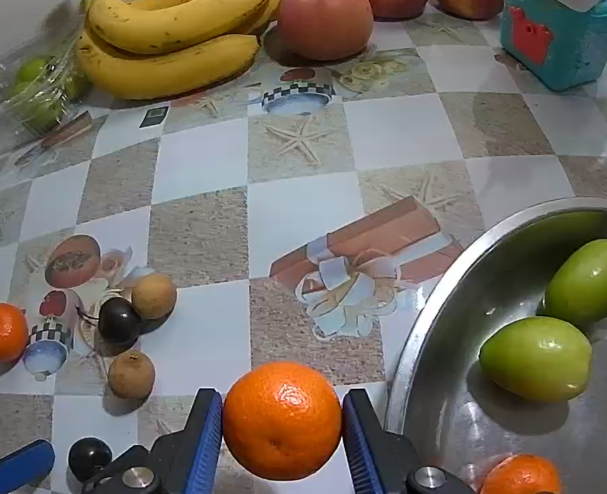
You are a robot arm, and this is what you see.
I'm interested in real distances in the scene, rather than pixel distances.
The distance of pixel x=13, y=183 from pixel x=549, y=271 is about 42.6 centimetres.
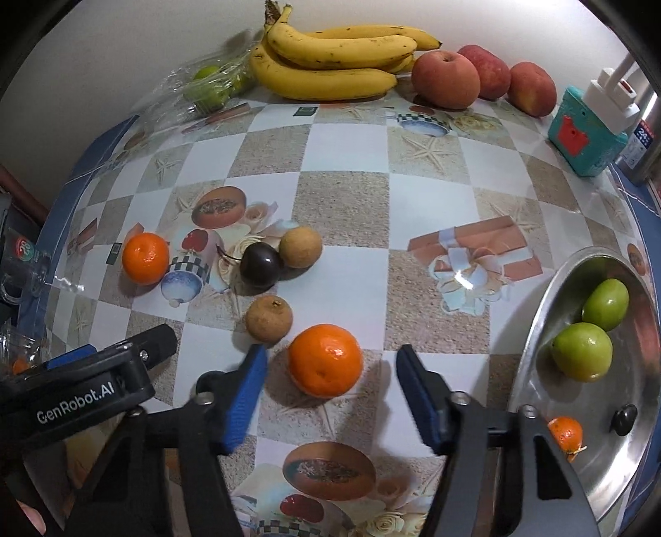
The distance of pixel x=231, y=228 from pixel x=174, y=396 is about 13.0 centimetres.
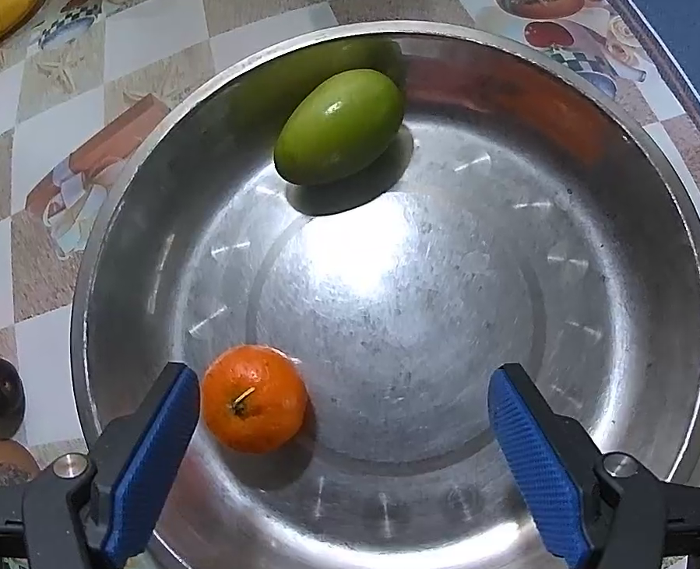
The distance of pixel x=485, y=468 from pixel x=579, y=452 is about 9.3 centimetres.
